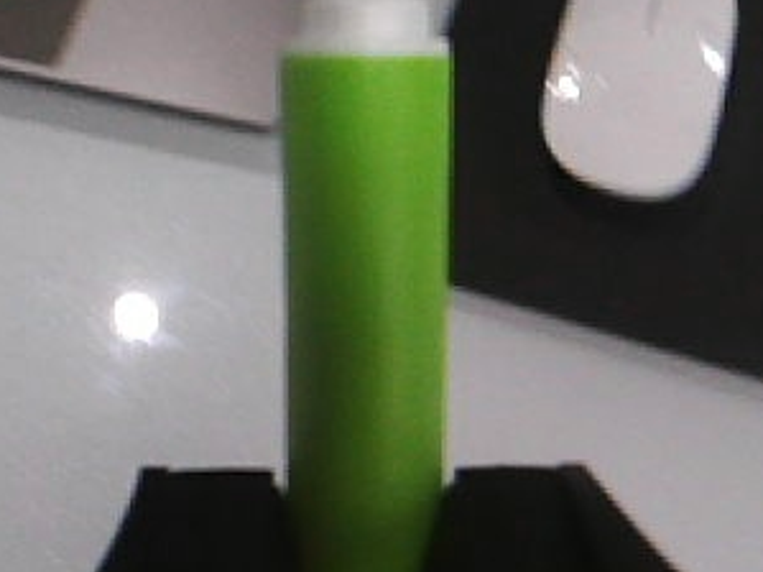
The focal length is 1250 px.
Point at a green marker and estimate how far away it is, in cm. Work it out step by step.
Position in the image: (366, 65)
Edges: (289, 429), (442, 429)
Span in pixels = 442 − 289 = 153 px
Actual span ≈ 1.3 cm
Depth = focal length × actual span ÷ span in pixels = 1250 × 1.3 ÷ 153 = 10.6 cm
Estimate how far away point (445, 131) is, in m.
0.103
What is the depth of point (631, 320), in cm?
40.7
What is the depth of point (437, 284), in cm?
10.4
